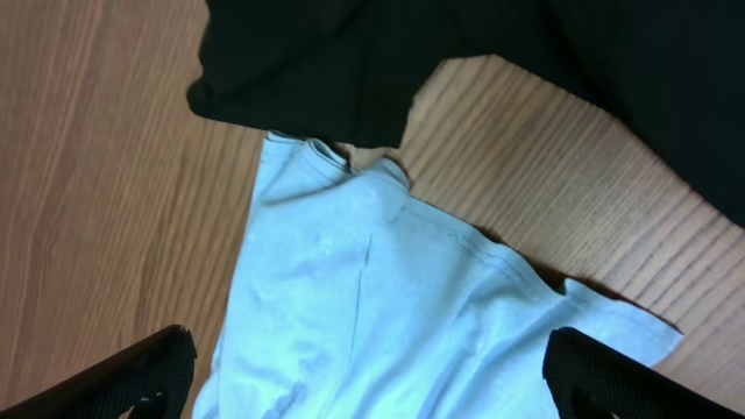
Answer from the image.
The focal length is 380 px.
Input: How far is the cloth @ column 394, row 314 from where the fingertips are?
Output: around 191 millimeters
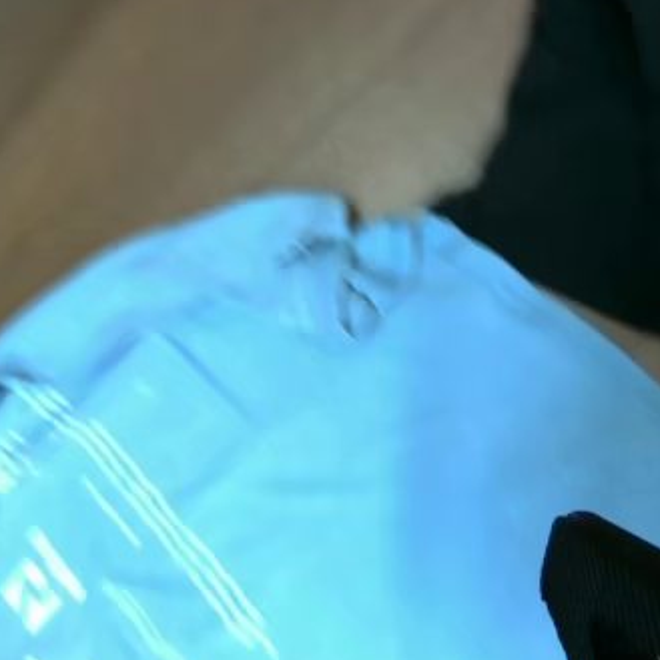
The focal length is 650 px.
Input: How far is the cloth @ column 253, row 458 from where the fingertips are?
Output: around 304 millimeters
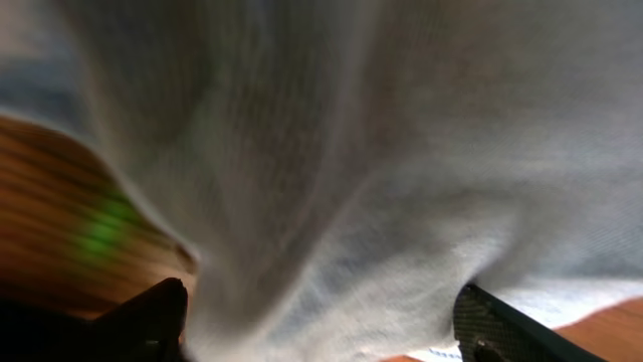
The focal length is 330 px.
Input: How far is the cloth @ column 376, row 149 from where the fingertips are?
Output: around 53 millimeters
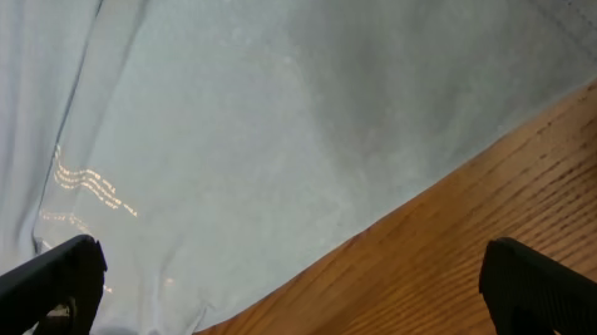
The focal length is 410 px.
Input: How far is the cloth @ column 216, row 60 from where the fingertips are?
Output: around 118 millimeters
